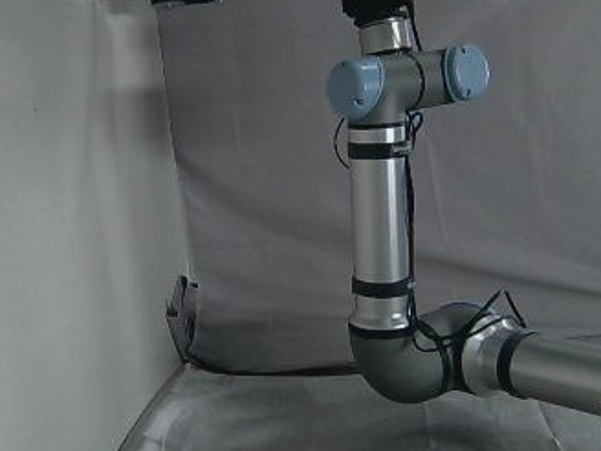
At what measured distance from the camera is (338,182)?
5.273 feet

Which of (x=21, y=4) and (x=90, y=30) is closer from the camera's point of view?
(x=21, y=4)

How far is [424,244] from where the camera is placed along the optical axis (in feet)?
5.228

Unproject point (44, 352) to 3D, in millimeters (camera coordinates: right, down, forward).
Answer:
(-305, 152, 990)

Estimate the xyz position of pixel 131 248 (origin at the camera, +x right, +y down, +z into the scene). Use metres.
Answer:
(-0.272, 0.037, 1.339)

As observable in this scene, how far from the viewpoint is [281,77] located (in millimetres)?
1587

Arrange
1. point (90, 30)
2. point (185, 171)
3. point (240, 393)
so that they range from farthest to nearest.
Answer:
point (185, 171) → point (240, 393) → point (90, 30)

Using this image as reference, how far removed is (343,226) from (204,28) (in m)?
0.459

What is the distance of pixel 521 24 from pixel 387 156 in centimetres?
56.8

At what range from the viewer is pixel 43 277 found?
3.286 ft

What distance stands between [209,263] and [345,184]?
31.6cm

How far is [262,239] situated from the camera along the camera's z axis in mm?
1653

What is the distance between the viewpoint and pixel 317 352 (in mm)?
1615

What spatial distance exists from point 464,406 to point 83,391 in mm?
641

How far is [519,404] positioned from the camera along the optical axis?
140.5 cm

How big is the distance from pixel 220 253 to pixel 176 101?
311mm

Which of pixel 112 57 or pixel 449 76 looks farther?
pixel 112 57

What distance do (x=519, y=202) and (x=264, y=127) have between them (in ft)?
1.603

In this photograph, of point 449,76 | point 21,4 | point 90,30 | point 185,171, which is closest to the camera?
point 21,4

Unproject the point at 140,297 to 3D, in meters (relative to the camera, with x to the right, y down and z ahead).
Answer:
(-0.261, 0.118, 1.361)

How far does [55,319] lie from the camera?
1028 mm

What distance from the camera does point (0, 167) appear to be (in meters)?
0.916

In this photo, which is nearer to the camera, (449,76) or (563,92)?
(449,76)
